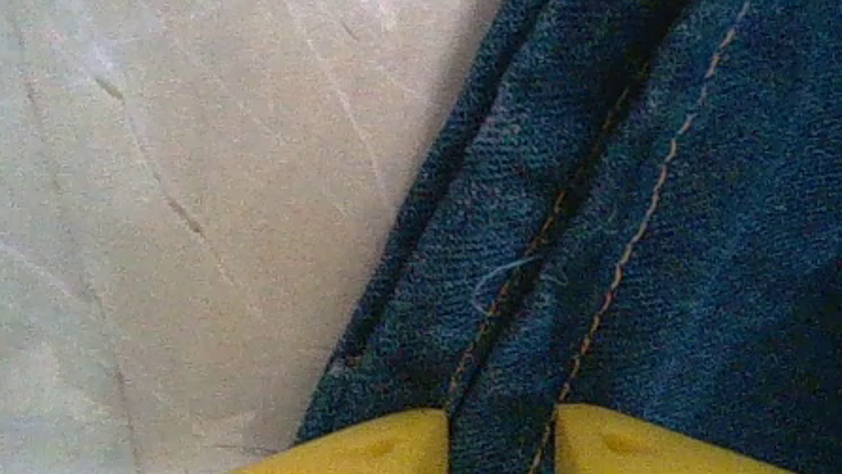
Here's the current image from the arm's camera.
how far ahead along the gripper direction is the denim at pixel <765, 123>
1.2 cm
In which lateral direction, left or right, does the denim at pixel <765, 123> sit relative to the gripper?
right
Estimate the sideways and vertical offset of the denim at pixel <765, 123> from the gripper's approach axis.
3.1 cm right, 3.8 cm up
